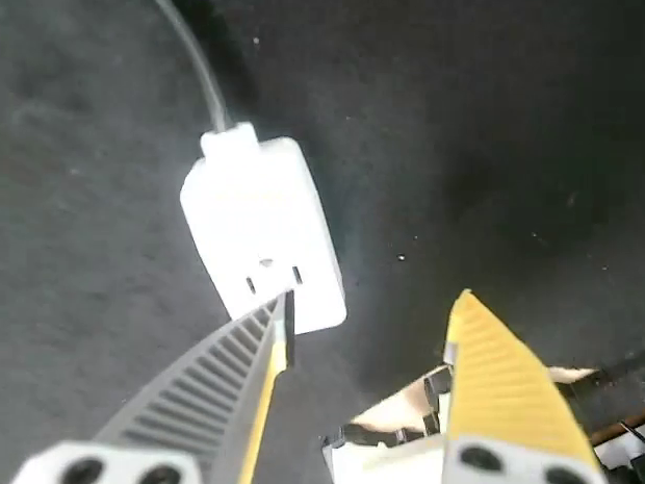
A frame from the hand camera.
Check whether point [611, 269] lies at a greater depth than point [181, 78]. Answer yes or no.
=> yes
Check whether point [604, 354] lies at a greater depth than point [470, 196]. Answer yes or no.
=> yes
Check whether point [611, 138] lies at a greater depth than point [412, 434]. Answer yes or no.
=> no
